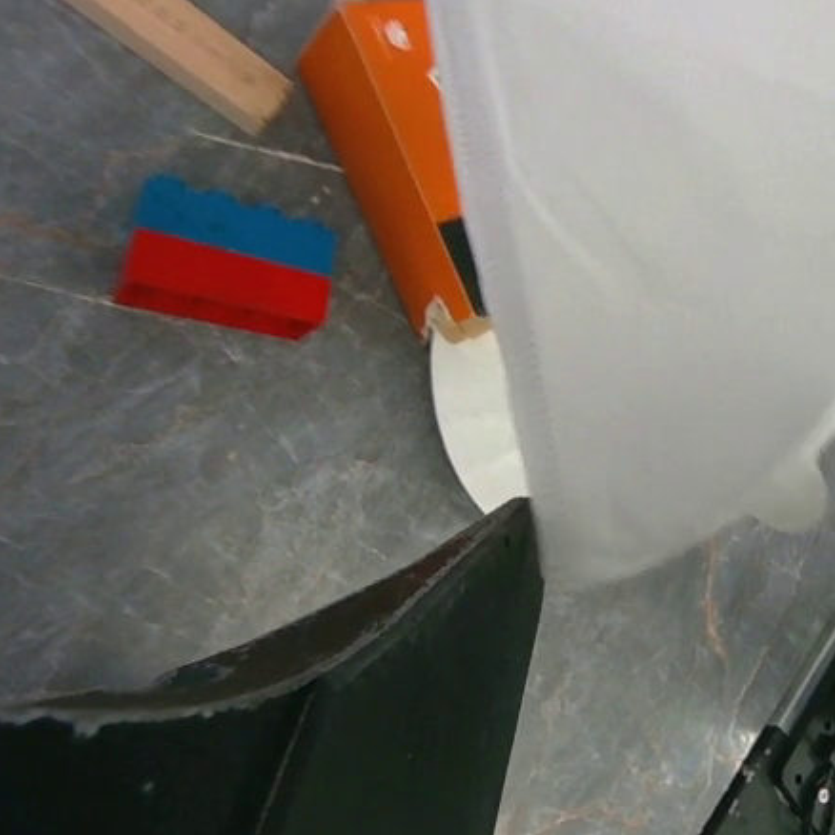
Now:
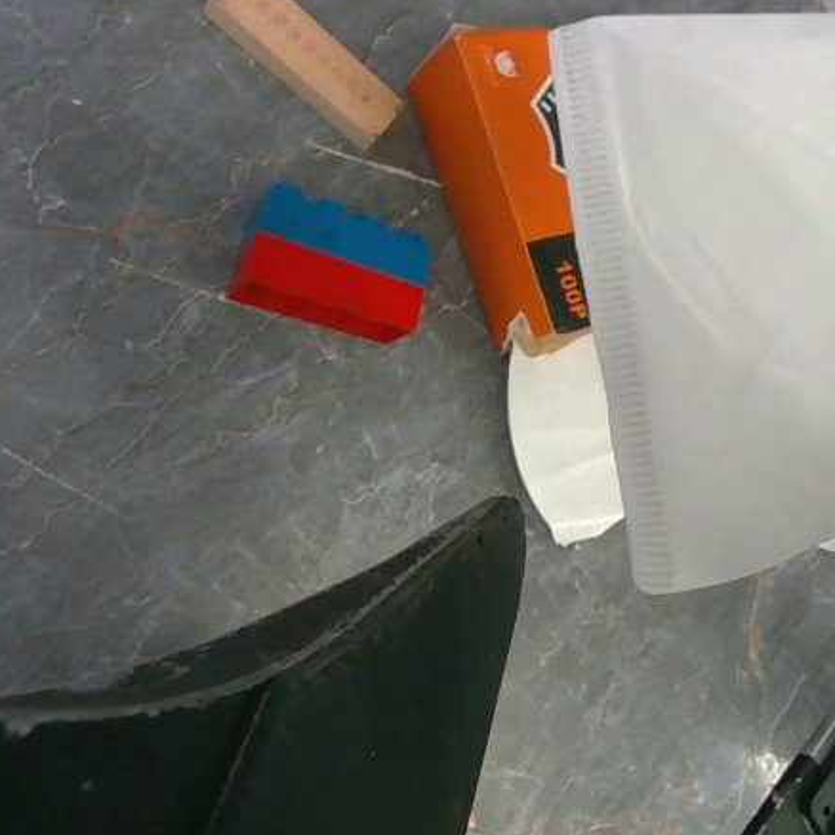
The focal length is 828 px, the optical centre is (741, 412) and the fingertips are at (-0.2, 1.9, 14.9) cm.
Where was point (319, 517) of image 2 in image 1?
[238, 527]
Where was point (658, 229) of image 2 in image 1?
[541, 177]
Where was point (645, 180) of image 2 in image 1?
[525, 125]
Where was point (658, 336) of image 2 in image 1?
[547, 290]
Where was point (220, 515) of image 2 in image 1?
[125, 534]
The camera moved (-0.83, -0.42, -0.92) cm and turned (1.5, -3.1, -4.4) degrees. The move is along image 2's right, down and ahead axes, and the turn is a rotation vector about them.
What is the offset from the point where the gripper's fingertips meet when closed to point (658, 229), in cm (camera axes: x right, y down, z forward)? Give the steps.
Same point in image 1: (541, 177)
Lens distortion: small
With the camera's turn undone = (541, 177) rotated by (-1.5, 3.1, 4.4) degrees = (606, 190)
Disparity in x = 606 - 658 = -52 px
Pixels from centre = 606 - 741 = -135 px
Depth = (focal length * move right - pixels from centre * move ahead) / disparity = (828 * (-0.83) - (-135) * (-0.92)) / (-52) = (-687.24 - 124.2) / (-52) = -811.44 / (-52) = 15.6 cm
Right of the camera = (x - centre x) * depth / focal length = (658 - 741) * 15.6 / 828 = -1.6 cm
Down from the camera = (y - centre y) * depth / focal length = (229 - 412) * 15.6 / 828 = -3.4 cm
Offset = (right, down, depth) - fingertips = (-1.6, -3.4, 15.6) - (-0.2, 1.9, 14.9) = (-1.4, -5.3, 0.7) cm
Between the fingers? no
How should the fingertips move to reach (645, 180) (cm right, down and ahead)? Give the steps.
Same point in image 1: (525, 125)
Lens distortion: small
With the camera's turn undone = (525, 125) rotated by (-1.5, 3.1, 4.4) degrees = (595, 139)
Disparity in x = 595 - 645 = -50 px
Pixels from centre = 595 - 741 = -146 px
Depth = (focal length * move right - pixels from centre * move ahead) / disparity = (828 * (-0.83) - (-146) * (-0.92)) / (-50) = (-687.24 - 134.32) / (-50) = -821.56 / (-50) = 16.4 cm
Right of the camera = (x - centre x) * depth / focal length = (645 - 741) * 16.4 / 828 = -1.9 cm
Down from the camera = (y - centre y) * depth / focal length = (180 - 412) * 16.4 / 828 = -4.6 cm
Offset = (right, down, depth) - fingertips = (-1.9, -4.6, 16.4) - (-0.2, 1.9, 14.9) = (-1.7, -6.5, 1.5) cm
Between the fingers? no
